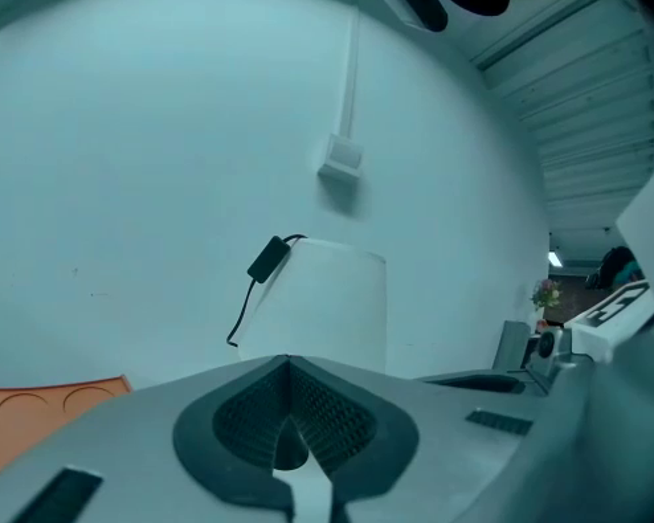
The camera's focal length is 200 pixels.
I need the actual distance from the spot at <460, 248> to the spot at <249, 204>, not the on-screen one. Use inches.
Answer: Approx. 25.3 inches
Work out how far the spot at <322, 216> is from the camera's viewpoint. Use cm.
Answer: Approx. 42.1 centimetres
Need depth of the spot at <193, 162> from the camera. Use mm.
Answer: Approx. 312 millimetres
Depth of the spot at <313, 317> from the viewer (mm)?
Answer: Approx. 204 millimetres
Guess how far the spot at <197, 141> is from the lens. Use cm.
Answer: Approx. 31.2 centimetres
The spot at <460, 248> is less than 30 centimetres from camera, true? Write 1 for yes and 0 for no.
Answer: 0
